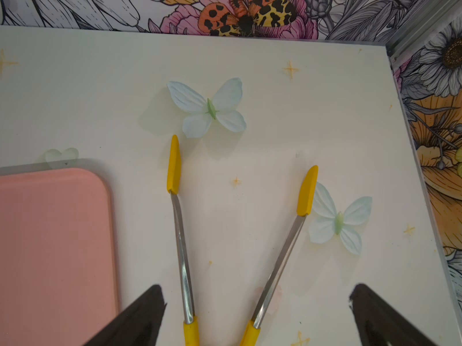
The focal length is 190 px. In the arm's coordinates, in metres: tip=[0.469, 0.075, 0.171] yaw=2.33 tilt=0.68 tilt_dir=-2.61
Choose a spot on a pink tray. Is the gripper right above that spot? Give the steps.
Pink tray: at (50, 257)
Spot straight below the gripper: (236, 248)
Gap right in the image ~ -0.196 m
Gap up in the image ~ -0.006 m
Image right, in the arm's axes = (cos(yaw), sin(yaw)) = (cos(2.33), sin(2.33)) = (-0.688, 0.725)
Image up, in the arm's axes = (-sin(yaw), cos(yaw)) = (-0.725, -0.688)
Move = gap right * image right + gap up * image up = -0.196 * (-0.688, 0.725) + (-0.006) * (-0.725, -0.688) = (0.139, -0.138) m
Target = tip + move = (0.469, 0.075) + (0.139, -0.138) = (0.608, -0.063) m
Length of the move = sqrt(0.139**2 + (-0.138)**2) = 0.196 m
Lined up (within 0.02 m)? 0.196 >= 0.02, so no
